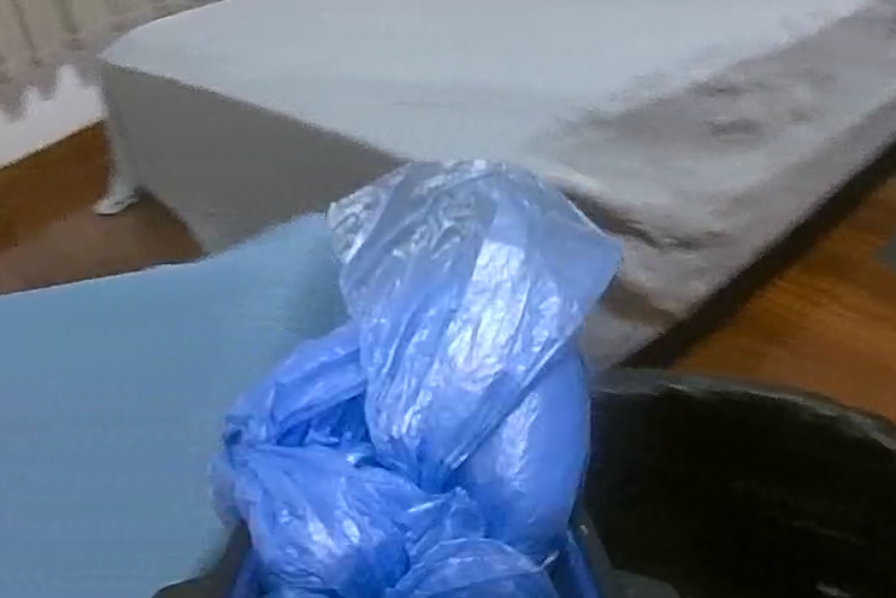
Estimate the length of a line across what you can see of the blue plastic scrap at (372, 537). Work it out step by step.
True size ≈ 4.5 cm
Opposite edges: (248, 529), (560, 549)
Size in pixels = √((560 - 248)² + (549 - 529)²) = 313 px
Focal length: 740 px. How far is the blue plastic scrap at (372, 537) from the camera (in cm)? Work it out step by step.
Depth = focal length · true size / size in pixels = 740 · 4.5 / 313 = 10.6 cm
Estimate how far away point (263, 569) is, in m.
0.099
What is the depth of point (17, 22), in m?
2.038
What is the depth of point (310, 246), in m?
0.537
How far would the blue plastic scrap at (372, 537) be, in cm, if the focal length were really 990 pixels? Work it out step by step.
Depth = focal length · true size / size in pixels = 990 · 4.5 / 313 = 14.2 cm
